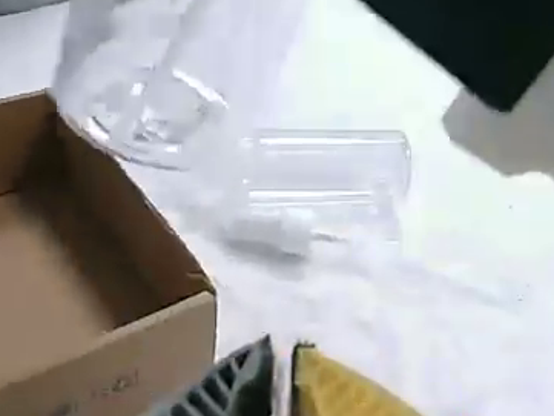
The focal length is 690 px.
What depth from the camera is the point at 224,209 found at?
375 mm

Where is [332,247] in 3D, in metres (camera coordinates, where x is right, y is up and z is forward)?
(0.029, -0.021, 0.357)

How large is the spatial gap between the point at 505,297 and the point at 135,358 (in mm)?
185

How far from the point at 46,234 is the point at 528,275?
0.249 metres

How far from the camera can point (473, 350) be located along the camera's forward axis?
0.317m

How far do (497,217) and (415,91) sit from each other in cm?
12.6

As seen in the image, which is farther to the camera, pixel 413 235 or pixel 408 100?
pixel 408 100

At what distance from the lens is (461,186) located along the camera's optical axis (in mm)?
402

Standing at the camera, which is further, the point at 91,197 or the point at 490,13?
the point at 91,197

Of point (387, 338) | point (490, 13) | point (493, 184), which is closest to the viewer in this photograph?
point (490, 13)

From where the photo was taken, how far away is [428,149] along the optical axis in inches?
16.73

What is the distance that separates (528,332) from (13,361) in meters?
0.234

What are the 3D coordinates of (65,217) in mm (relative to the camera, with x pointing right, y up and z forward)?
(-111, -5, 375)

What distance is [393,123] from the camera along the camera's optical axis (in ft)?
1.450

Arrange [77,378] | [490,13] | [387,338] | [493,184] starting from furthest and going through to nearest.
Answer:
[493,184] → [387,338] → [77,378] → [490,13]

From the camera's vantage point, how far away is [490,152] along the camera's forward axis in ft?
0.352

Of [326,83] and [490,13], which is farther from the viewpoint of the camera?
[326,83]

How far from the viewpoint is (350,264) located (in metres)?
0.351

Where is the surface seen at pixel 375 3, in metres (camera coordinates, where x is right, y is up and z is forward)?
(0.014, 0.029, 0.099)

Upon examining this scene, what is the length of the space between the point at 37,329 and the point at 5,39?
0.260 m

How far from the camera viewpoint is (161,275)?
324mm

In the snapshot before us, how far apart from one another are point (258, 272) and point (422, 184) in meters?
0.119

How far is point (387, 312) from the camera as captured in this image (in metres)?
0.332
